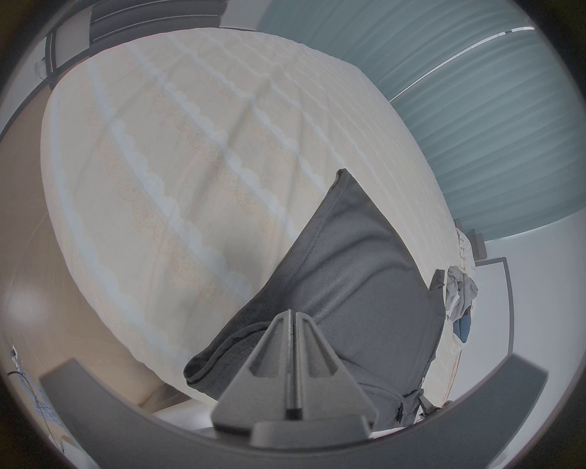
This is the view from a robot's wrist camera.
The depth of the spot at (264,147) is 6.6 inches.
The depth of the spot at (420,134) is 39.1 inches.
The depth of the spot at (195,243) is 4.5 inches.
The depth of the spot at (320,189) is 7.7 inches.
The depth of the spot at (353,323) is 6.7 inches.
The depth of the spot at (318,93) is 10.4 inches.
